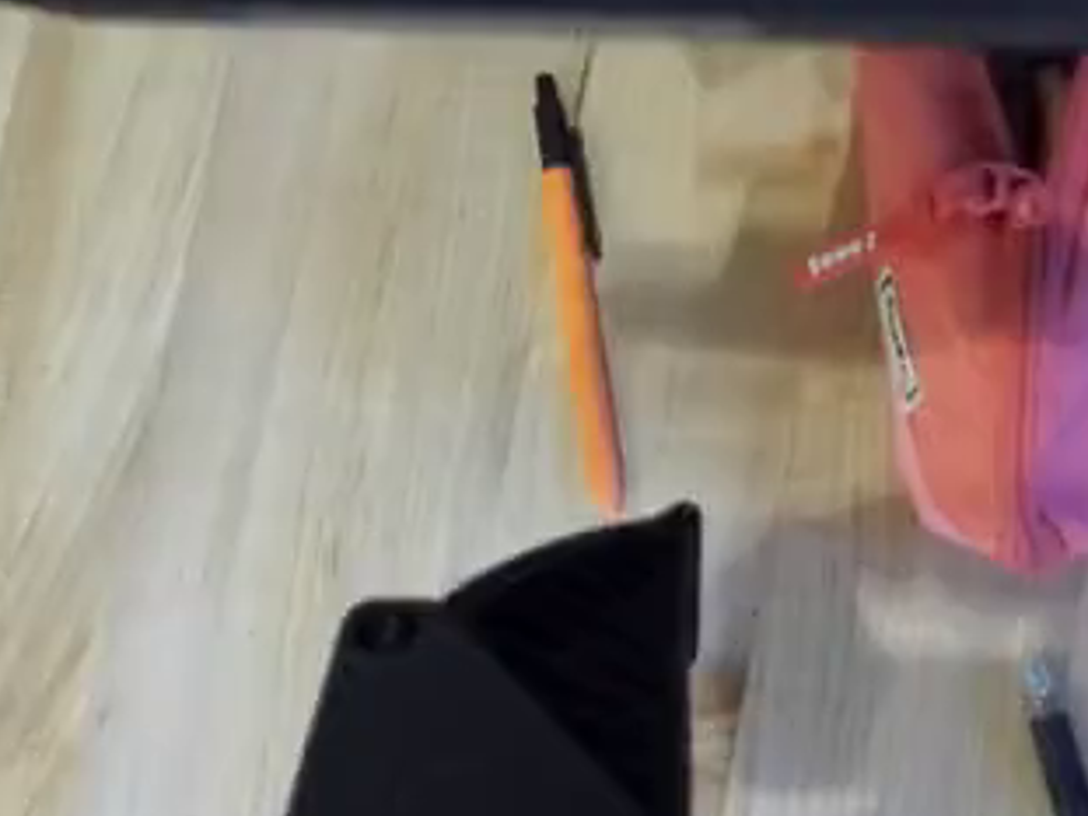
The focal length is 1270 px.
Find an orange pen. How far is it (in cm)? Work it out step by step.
Position in the image: (564, 218)
Endpoints: (551, 77), (601, 505)
Apparent span = sqrt((601 - 551)^2 + (505 - 77)^2) = 431 px
Real span: about 14.2 cm
Distance from the camera = focal length * real span / apparent span = 1270 * 14.2 / 431 = 41.8 cm
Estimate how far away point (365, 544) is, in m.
0.42
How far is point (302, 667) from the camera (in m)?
0.42
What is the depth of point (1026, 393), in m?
0.29
